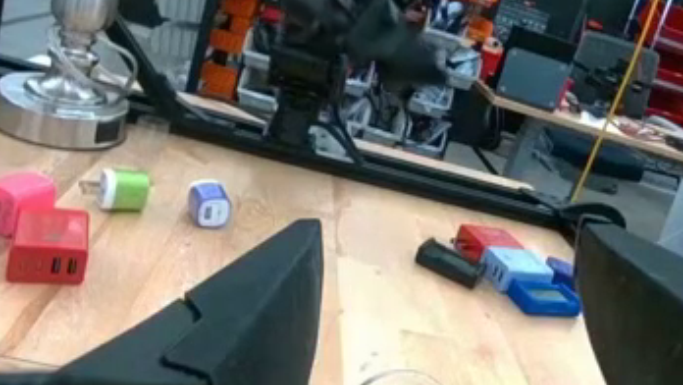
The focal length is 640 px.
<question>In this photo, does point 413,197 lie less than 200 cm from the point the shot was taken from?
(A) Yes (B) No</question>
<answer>A</answer>
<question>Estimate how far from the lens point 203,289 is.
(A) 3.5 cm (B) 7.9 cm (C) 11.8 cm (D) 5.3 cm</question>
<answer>B</answer>
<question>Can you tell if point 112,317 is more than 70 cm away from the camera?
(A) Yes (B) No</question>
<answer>B</answer>
